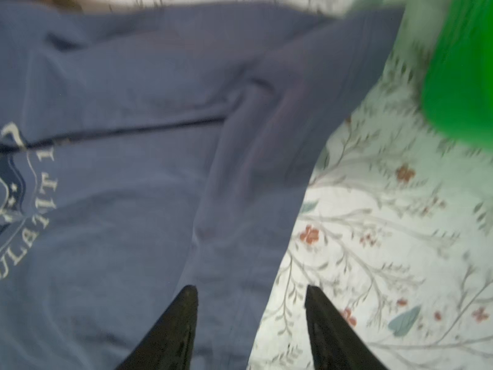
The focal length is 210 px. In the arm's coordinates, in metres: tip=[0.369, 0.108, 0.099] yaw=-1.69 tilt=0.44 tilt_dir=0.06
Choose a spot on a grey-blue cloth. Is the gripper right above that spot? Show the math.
Grey-blue cloth: at (146, 127)
Going straight down, the gripper lands at: (260, 240)
Gap right in the picture ≈ -0.102 m
Gap up in the picture ≈ 0.092 m
Picture right, in the arm's axes = (cos(yaw), sin(yaw)) = (cos(-1.69), sin(-1.69)) = (-0.119, -0.993)
Picture up, in the arm's axes = (-sin(yaw), cos(yaw)) = (0.993, -0.119)
Move = gap right * picture right + gap up * picture up = -0.102 * (-0.119, -0.993) + 0.092 * (0.993, -0.119) = (0.103, 0.090) m
New position = tip + move = (0.369, 0.108) + (0.103, 0.090) = (0.472, 0.198) m
Distance to move = sqrt(0.103^2 + 0.090^2) = 0.137 m
Lined up (within 0.02 m)? 0.137 >= 0.02, so no
